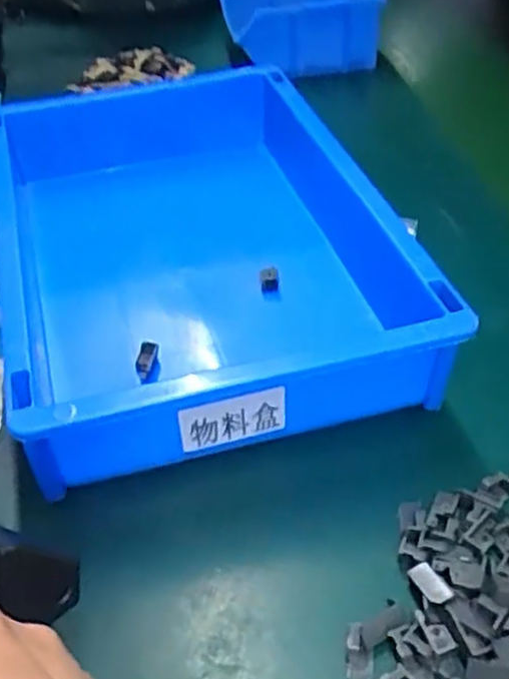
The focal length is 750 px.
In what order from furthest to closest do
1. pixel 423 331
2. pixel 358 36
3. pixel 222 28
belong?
pixel 222 28 > pixel 358 36 > pixel 423 331

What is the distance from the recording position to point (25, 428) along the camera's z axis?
300 mm

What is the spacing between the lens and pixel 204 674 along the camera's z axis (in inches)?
11.47

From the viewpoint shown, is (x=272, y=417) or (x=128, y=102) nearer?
(x=272, y=417)

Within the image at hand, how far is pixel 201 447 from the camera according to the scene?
355 mm

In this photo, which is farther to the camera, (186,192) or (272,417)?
(186,192)

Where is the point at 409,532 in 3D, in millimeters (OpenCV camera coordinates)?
(68, 85, 330)

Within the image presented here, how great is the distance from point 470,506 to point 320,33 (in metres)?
0.509

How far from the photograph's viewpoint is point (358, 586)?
0.320m

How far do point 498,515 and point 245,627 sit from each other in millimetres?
122

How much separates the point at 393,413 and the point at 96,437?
15.1cm

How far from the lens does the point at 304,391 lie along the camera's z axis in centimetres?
33.9

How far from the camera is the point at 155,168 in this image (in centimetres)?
56.3

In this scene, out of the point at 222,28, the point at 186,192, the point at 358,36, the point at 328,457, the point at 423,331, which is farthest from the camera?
the point at 222,28

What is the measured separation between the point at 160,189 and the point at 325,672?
0.368m

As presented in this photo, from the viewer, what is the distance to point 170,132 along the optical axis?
0.565 m

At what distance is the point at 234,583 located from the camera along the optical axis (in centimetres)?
32.7

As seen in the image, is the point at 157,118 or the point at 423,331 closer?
the point at 423,331

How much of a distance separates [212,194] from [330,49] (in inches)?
10.21

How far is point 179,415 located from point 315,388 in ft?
0.204

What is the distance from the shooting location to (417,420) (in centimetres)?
38.1

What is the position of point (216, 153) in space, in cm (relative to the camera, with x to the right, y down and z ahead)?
(-2.8, -13.8, 56.4)

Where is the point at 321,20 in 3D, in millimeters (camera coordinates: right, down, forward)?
(59, -282, 683)
